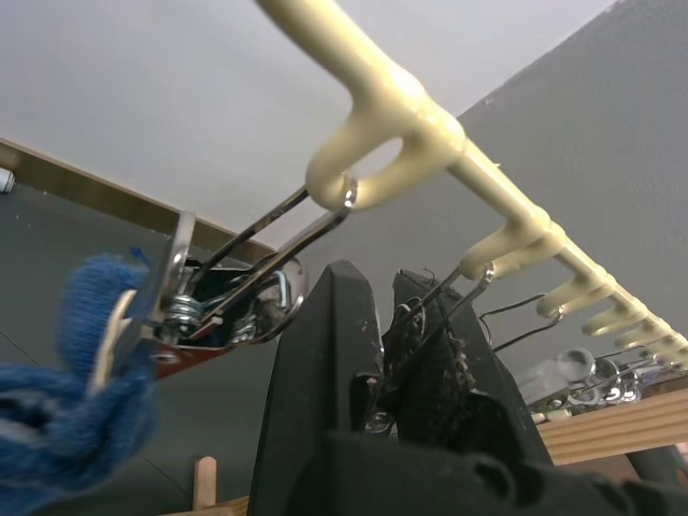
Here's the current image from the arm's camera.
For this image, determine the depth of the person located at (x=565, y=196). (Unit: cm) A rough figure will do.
not in view

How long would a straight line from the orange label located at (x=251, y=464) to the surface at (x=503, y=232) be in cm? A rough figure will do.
not in this picture

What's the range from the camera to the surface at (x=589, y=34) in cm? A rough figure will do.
75 cm

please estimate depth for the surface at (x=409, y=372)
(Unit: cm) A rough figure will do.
8 cm

